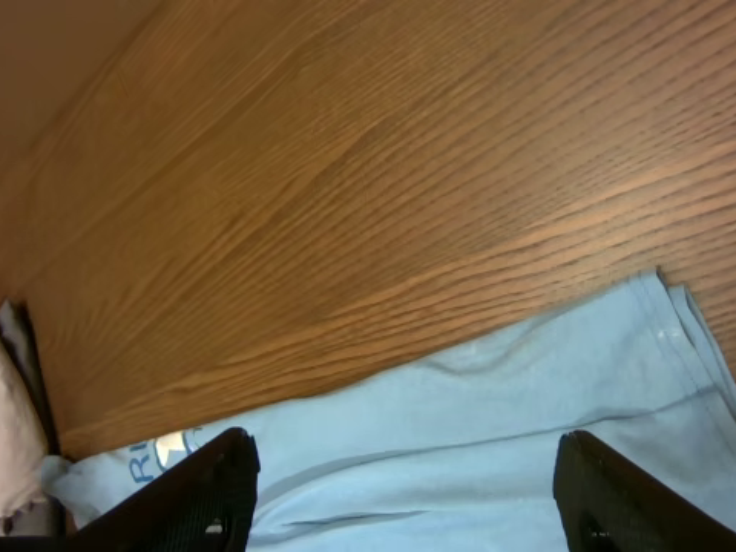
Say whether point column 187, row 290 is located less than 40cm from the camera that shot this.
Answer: Nope
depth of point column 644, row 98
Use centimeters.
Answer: The camera is separated from point column 644, row 98 by 27cm.
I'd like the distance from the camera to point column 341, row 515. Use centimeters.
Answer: Along the camera's viewing axis, point column 341, row 515 is 39cm out.
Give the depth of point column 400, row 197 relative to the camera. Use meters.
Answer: The distance from the camera to point column 400, row 197 is 0.37m.
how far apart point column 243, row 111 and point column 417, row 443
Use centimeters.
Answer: The distance from point column 243, row 111 to point column 417, row 443 is 33cm.
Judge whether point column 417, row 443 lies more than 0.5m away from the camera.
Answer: Nope
